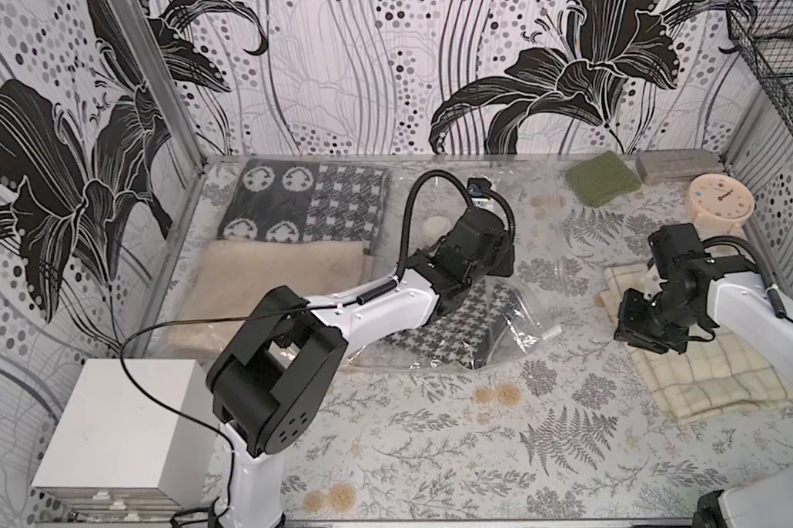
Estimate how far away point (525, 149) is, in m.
1.260
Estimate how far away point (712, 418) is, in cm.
84.8
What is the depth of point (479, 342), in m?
0.892
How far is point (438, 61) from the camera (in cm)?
110.0
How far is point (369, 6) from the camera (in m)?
1.004
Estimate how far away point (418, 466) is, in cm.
83.1
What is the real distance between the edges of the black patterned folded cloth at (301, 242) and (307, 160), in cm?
18.1
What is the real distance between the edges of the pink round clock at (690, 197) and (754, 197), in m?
0.128
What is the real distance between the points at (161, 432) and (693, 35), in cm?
108.8
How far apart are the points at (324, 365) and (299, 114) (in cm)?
78.2
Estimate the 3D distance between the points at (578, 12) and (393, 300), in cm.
68.3
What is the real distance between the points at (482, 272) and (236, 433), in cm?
37.3
